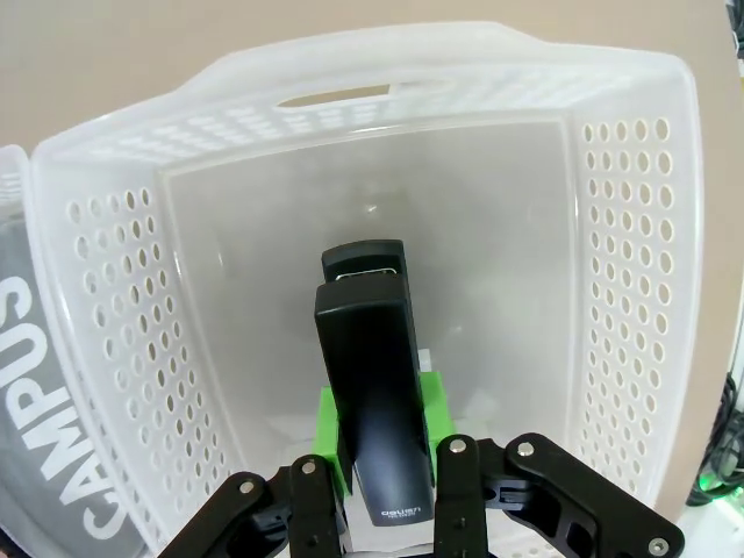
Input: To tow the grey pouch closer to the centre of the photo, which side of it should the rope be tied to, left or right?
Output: right
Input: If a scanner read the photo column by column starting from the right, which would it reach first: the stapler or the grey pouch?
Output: the stapler
